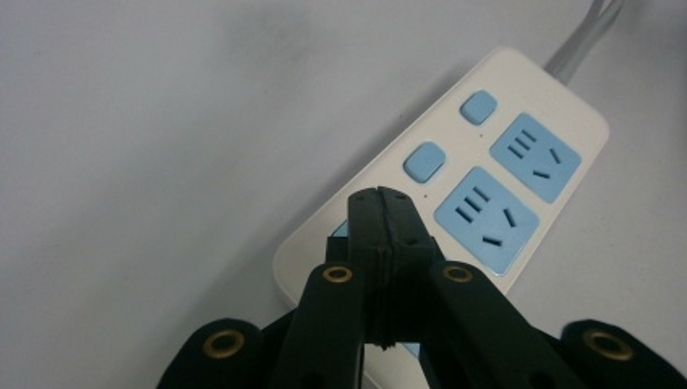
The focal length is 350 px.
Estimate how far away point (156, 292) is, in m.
0.136
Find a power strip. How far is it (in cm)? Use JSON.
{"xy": [490, 159], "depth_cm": 15.0}
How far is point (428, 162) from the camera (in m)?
0.144
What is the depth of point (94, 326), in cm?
12.9
